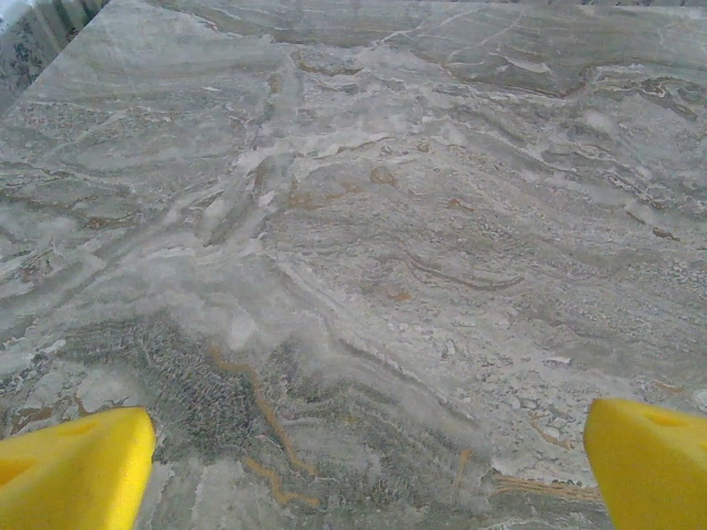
depth reading for the point at (573, 391): 0.157 m
dist the point at (96, 496) to the point at (573, 391): 0.149 m
viewer distance to the point at (645, 345): 0.168 m
